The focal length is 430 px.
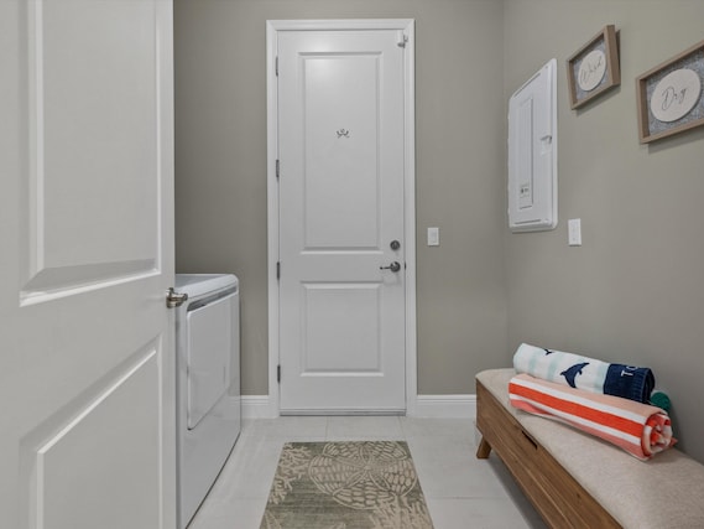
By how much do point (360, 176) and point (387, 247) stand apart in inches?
18.1

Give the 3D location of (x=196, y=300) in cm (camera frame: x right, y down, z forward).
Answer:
(-60, 14, 165)

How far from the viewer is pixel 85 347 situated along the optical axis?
0.65 meters

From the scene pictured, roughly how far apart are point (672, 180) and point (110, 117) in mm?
1505

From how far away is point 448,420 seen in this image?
260cm

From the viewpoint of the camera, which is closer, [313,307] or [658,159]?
[658,159]

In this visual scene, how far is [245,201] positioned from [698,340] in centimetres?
222

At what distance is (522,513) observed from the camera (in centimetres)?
168

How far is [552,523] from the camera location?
4.31 ft

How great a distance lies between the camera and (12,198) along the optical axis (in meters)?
0.49

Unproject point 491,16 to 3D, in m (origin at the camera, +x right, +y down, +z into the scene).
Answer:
(0.84, -1.49, 2.61)

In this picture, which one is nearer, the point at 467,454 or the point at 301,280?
the point at 467,454

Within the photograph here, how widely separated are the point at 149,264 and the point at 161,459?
477mm

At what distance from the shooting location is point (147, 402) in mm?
938

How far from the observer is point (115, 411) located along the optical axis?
776 mm

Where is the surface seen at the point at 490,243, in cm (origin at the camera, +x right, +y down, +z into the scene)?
(85, -13, 264)

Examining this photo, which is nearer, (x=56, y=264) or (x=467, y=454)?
(x=56, y=264)

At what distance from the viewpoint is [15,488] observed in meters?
0.49

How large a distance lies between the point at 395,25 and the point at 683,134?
1834mm

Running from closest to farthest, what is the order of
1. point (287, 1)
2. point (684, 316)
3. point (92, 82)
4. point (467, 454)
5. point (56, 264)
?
point (56, 264) < point (92, 82) < point (684, 316) < point (467, 454) < point (287, 1)

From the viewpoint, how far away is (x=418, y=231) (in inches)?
103

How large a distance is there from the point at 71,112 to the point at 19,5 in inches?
5.7

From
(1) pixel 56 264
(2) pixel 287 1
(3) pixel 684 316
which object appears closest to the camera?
(1) pixel 56 264
